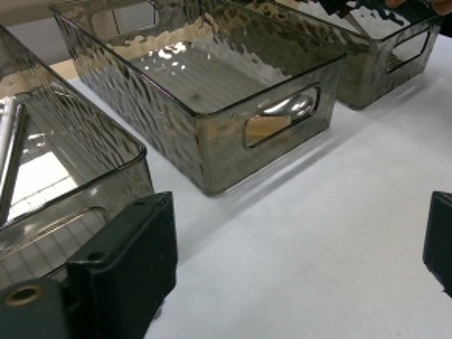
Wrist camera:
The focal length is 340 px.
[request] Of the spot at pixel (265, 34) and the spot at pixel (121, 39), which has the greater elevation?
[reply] The spot at pixel (265, 34) is higher.
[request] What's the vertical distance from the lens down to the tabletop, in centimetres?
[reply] The camera is at 19.8 cm.
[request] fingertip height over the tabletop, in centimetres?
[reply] The drop is 11.2 cm.
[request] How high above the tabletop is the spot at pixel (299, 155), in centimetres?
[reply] It's 0.0 cm up.
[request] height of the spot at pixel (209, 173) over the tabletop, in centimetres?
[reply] It's 2.6 cm up.
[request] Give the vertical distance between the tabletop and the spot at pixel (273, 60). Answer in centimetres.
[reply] Its height is 3.8 cm.
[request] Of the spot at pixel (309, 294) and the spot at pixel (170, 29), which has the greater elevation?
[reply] It's the spot at pixel (170, 29).
